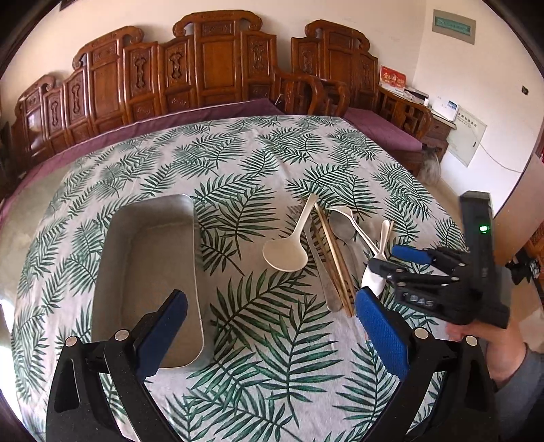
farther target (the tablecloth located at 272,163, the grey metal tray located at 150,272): the tablecloth
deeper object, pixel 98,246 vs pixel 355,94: pixel 355,94
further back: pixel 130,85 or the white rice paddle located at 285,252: pixel 130,85
